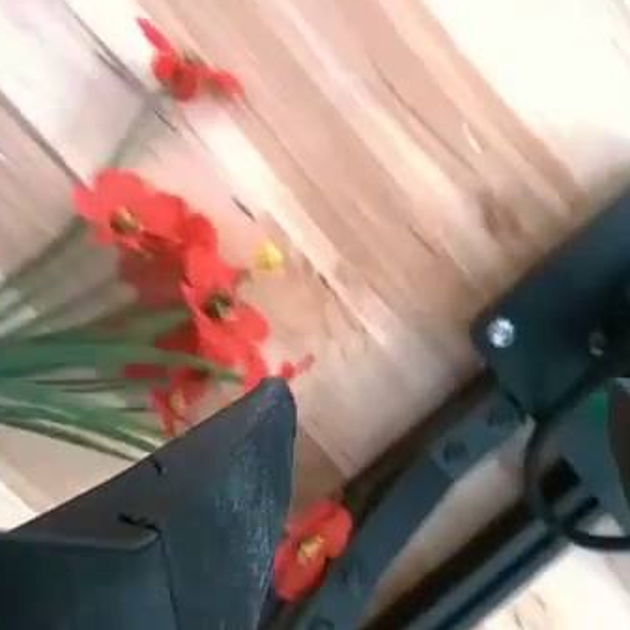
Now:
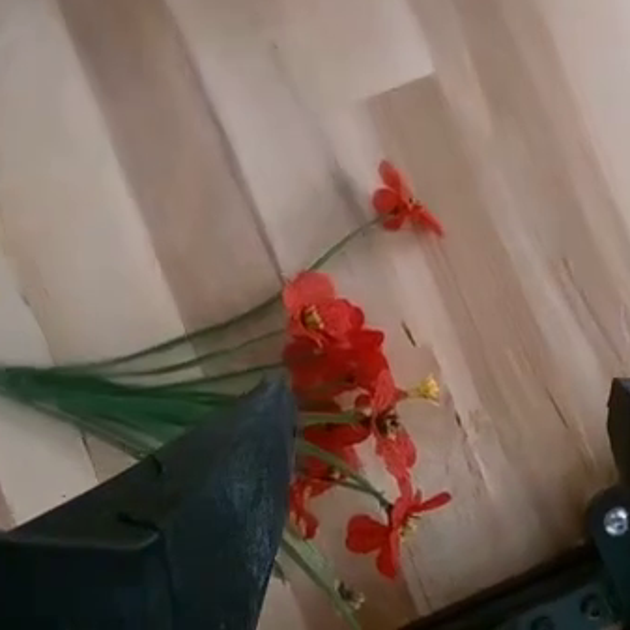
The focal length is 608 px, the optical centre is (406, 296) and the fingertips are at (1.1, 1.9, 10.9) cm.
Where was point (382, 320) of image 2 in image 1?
[208, 201]
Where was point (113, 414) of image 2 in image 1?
out of view
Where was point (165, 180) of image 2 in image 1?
out of view
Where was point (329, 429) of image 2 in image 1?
[183, 330]
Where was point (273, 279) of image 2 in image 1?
[72, 190]
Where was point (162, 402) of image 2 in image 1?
[0, 357]
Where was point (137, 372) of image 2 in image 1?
out of view
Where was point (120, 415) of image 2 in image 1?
out of view
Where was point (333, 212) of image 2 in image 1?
[113, 96]
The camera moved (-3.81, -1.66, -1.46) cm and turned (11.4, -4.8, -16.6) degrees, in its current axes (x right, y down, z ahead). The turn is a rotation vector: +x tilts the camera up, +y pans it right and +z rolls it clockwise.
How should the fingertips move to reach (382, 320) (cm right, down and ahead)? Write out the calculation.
In image 1: (208, 201)
Lens distortion: small
Corrected for the turn = (208, 201) rotated by (-11.4, 4.8, 16.6) degrees = (282, 279)
Disparity in x = 282 - 382 = -100 px
Pixels from centre = 282 - 406 = -124 px
Depth = (focal length × move right - pixels from centre × move ahead) / disparity = (608 × (-3.81) - (-124) × (-1.46)) / (-100) = (-2316.48 - 181.04) / (-100) = -2497.52 / (-100) = 25.0 cm
Right of the camera = (x - centre x) × depth / focal length = (382 - 406) × 25.0 / 608 = -1.0 cm
Down from the camera = (y - centre y) × depth / focal length = (320 - 296) × 25.0 / 608 = 1.0 cm
From the fingertips = (right, down, depth) - fingertips = (-1.0, 1.0, 25.0) - (1.1, 1.9, 10.9) = (-2.1, -0.9, 14.1) cm
Between the fingers? no
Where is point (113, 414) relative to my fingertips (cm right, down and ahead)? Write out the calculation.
In image 1: out of view, so can't triangulate
Depth ≈ 23.4 cm
Right of the camera = (x - centre x) × depth / focal length = (113 - 406) × 23.4 / 608 = -11.3 cm
Down from the camera = (y - centre y) × depth / focal length = (414 - 296) × 23.4 / 608 = 4.5 cm
From the fingertips = (right, down, depth) - fingertips = (-11.3, 4.5, 23.4) - (1.1, 1.9, 10.9) = (-12.4, 2.6, 12.5) cm
Between the fingers? no
